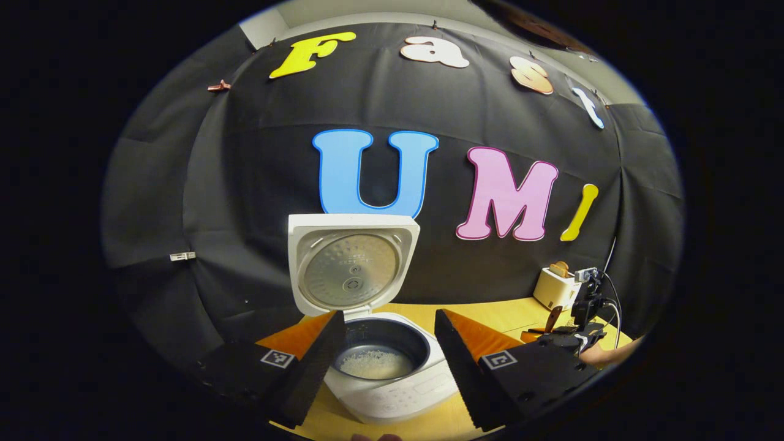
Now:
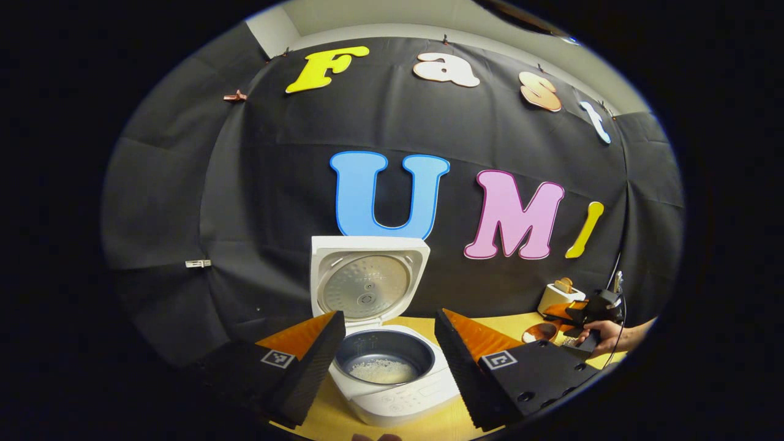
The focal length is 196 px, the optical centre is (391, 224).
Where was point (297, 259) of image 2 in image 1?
[281, 245]
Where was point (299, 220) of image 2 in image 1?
[281, 204]
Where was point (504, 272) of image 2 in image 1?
[498, 254]
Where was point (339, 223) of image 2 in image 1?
[323, 203]
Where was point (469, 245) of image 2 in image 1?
[461, 225]
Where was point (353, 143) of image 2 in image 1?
[337, 122]
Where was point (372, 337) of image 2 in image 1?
[361, 326]
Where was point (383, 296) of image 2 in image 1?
[371, 281]
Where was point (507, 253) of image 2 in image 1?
[501, 234]
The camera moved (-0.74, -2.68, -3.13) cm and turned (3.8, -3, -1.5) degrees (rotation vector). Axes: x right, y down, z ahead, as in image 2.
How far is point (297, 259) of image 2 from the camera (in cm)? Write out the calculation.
In image 1: (281, 245)
Lens distortion: too large to triangulate
Depth by eye ≈ 61.4 cm
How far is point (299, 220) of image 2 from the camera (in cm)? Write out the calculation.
In image 1: (281, 204)
Lens distortion: too large to triangulate
Depth by eye ≈ 57.6 cm
